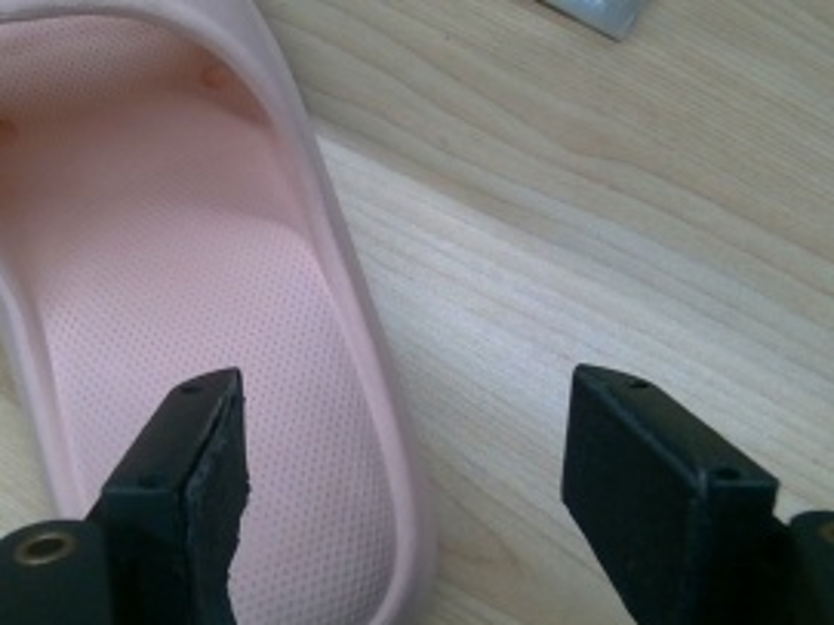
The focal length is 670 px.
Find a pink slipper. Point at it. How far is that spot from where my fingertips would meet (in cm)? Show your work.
Where the fingertips would meet: pixel (405, 408), depth ≈ 11.2 cm
Pink slipper: pixel (87, 124), depth ≈ 19.1 cm
Forward = object depth − fingertip depth = 19.1 − 11.2 = 7.9 cm
Right of the fingertips ≈ -8.5 cm
Down from the fingertips ≈ -7.7 cm
Distance = √(forward² + right² + down²) = √(7.9² + (-8.5)² + (-7.7)²) = 13.9 cm
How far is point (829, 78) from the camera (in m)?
0.225
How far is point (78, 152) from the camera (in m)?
0.188
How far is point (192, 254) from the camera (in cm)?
17.2
